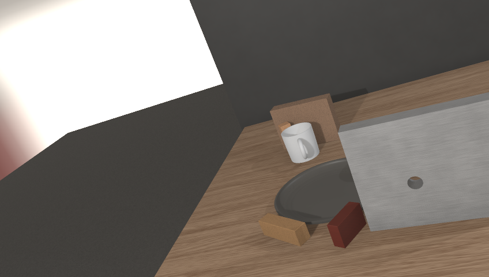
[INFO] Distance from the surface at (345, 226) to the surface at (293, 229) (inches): 3
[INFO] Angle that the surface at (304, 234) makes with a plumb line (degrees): 0
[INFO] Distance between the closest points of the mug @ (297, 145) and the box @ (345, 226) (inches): 11
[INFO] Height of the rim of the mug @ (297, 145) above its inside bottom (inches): 3
